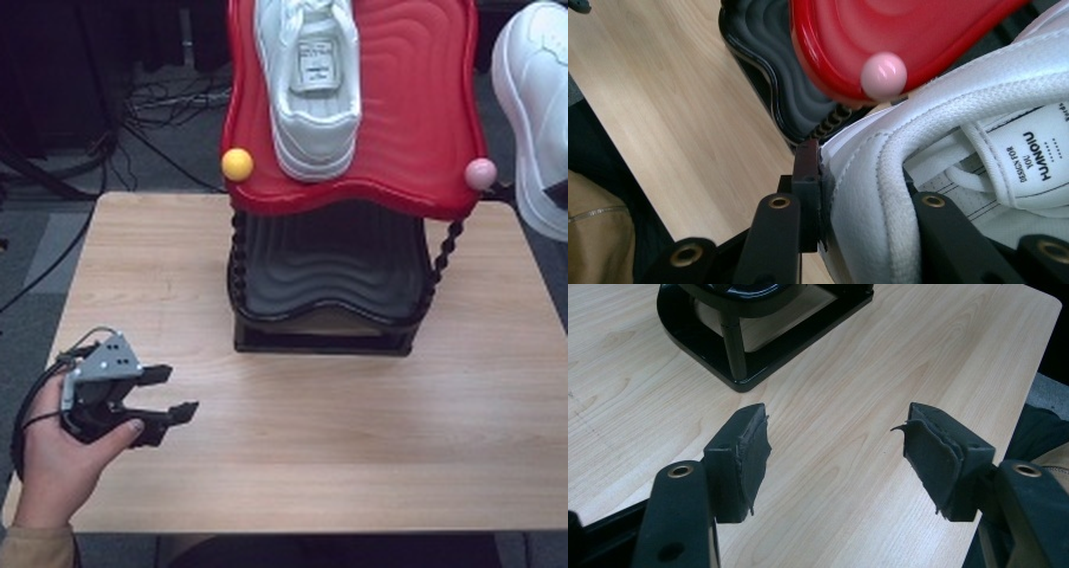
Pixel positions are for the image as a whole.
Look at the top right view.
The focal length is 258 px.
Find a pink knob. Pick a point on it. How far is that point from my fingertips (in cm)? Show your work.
Where the fingertips would meet: at (838, 157), depth ≈ 11.2 cm
Pink knob: at (884, 73), depth ≈ 16.7 cm
Ahead = object depth - fingertip depth = 16.7 - 11.2 = 5.5 cm
Right of the fingertips ≈ 3.4 cm
Down from the fingertips ≈ -5.1 cm
Total distance = sqrt(ahead^2 + right^2 + down^2) = sqrt(5.5^2 + 3.4^2 + (-5.1)^2) = 8.2 cm
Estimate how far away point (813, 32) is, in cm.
19.4
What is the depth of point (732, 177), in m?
0.461
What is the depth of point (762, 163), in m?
0.477
